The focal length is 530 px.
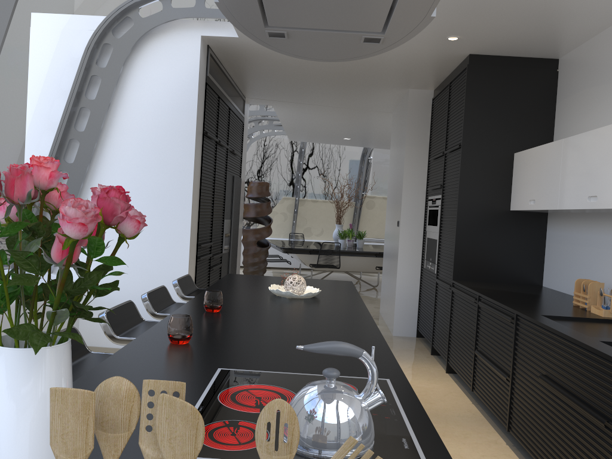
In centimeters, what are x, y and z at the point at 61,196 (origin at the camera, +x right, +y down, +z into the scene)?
(-41, -6, 88)

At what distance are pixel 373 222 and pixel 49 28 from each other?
404 inches

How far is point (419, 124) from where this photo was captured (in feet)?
20.3

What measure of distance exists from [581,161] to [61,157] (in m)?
4.18

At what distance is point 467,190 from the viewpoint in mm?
4791

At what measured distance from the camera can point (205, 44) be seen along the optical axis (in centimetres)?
490

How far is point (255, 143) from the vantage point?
1227cm

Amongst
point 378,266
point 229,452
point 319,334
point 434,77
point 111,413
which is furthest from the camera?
point 378,266

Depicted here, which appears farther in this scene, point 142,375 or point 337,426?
point 142,375

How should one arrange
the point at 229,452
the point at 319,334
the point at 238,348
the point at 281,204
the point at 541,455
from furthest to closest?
the point at 281,204 > the point at 541,455 > the point at 319,334 > the point at 238,348 > the point at 229,452

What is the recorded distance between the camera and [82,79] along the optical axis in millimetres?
4635

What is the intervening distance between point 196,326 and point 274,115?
23.8 ft

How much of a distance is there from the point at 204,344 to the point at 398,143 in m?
5.23

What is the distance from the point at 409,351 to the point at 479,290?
1.64 metres

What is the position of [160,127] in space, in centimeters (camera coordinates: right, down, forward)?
(-130, -92, 474)

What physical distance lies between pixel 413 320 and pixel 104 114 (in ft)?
13.2

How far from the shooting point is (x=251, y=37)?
1.71 meters

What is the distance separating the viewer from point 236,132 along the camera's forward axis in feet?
22.2

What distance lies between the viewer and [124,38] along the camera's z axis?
4645 millimetres

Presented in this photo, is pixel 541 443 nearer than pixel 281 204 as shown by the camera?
Yes

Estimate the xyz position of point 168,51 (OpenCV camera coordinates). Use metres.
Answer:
(-1.23, -1.58, 4.72)

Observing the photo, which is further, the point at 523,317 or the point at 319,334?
the point at 523,317

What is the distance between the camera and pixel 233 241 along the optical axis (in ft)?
22.8
